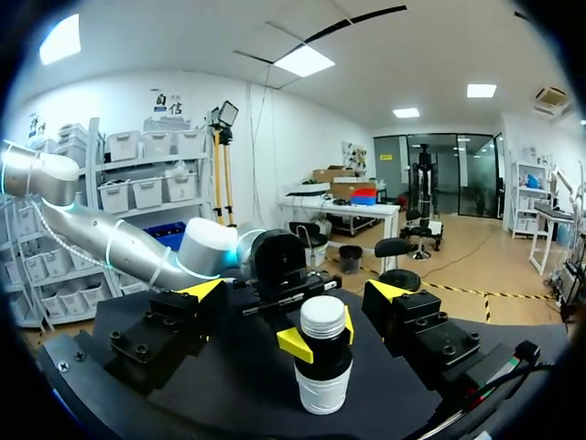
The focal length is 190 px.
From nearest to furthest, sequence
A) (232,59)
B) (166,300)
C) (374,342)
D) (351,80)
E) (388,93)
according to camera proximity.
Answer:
1. (166,300)
2. (374,342)
3. (232,59)
4. (351,80)
5. (388,93)

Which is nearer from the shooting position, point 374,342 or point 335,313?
point 335,313

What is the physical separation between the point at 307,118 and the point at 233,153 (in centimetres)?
149.5

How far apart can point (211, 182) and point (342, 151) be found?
285.2 centimetres

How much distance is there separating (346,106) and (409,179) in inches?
96.28

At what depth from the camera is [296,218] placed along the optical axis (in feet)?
8.75

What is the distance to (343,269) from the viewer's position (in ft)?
6.53

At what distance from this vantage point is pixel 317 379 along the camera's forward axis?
13.9cm

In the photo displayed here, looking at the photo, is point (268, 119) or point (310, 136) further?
point (310, 136)

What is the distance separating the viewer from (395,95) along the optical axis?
8.149ft

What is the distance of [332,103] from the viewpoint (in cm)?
304.1

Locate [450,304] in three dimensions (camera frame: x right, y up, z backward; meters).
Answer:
(1.274, -0.712, -1.114)

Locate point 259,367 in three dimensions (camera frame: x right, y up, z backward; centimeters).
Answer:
(-6.8, -26.1, -26.3)

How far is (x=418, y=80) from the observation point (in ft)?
5.95

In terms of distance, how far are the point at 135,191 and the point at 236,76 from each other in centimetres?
189.6

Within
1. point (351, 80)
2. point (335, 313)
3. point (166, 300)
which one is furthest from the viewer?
point (351, 80)

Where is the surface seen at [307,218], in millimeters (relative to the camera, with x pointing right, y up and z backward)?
(131, 12, -2846)

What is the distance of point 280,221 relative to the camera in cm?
278.0

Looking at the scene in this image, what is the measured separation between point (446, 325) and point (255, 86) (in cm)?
291.7

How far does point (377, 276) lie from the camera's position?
70.98 inches

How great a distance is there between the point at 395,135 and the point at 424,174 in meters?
2.62

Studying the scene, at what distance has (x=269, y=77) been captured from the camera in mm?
2074

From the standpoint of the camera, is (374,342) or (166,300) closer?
(166,300)
